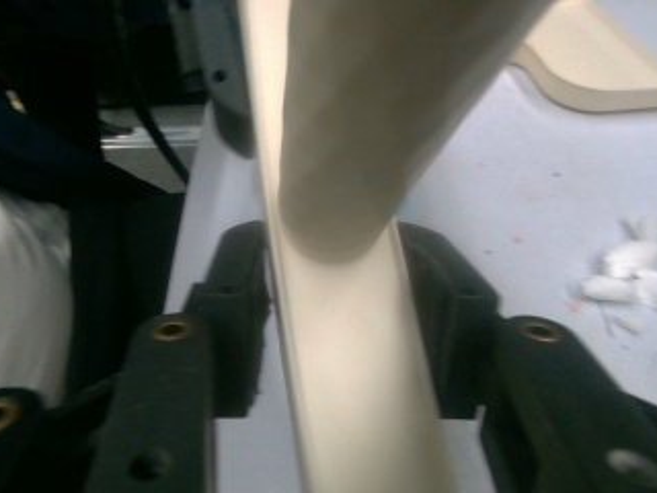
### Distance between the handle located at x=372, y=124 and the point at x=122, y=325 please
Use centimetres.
23.7

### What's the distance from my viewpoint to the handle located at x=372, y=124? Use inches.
2.6

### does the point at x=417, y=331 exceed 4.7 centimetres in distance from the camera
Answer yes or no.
yes

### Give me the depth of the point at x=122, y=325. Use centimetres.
25.4

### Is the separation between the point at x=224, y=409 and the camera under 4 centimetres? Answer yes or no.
no

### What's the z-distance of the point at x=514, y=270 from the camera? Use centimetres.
23.1

